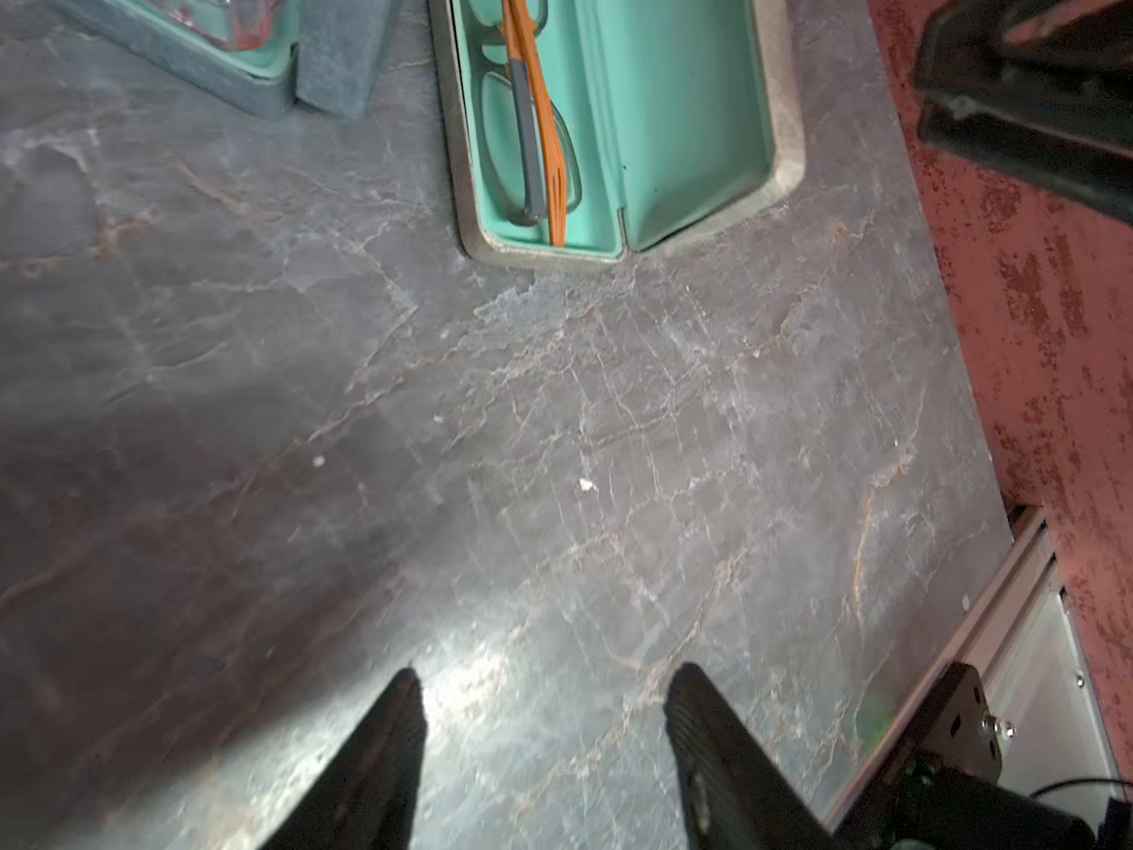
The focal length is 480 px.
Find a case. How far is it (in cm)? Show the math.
Location: (670, 80)
Endpoints: (446, 128), (802, 128)
Apparent size = 802 − 446 = 356 px
Actual size ≈ 11.7 cm
Distance from the camera = focal length × actual size / apparent size = 480 × 11.7 / 356 = 15.8 cm
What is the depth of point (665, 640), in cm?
20.1
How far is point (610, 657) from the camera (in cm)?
18.7
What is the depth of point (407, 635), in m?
0.15
